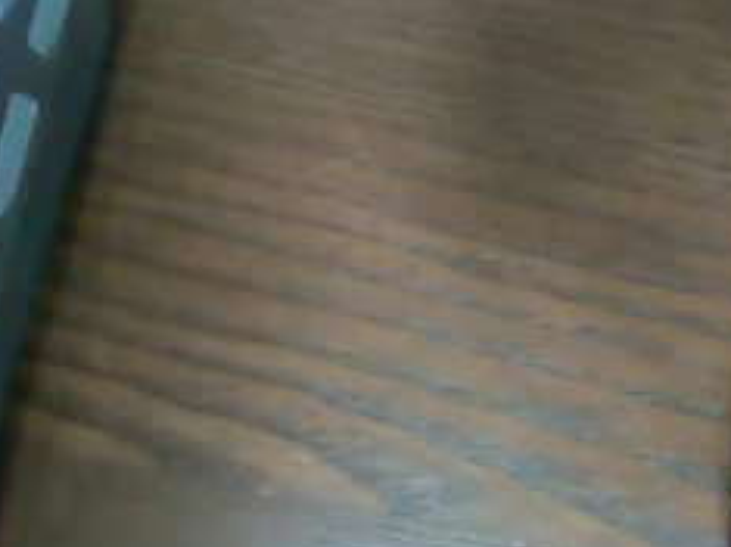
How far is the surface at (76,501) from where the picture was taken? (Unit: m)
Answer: Approx. 0.276 metres
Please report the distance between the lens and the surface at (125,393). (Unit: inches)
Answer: Approx. 10.9 inches
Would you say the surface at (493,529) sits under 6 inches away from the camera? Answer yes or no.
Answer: No
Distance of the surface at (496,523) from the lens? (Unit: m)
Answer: Approx. 0.254 metres
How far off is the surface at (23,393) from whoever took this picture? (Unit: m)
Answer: Approx. 0.281 metres
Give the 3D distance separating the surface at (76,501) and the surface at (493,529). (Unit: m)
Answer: Approx. 0.106 metres
